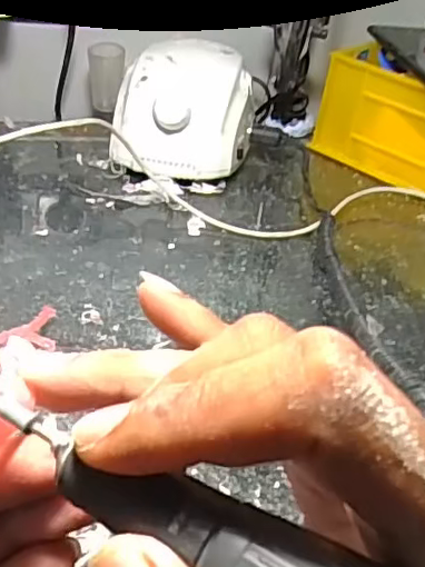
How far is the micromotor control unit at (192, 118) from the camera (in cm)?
54.0
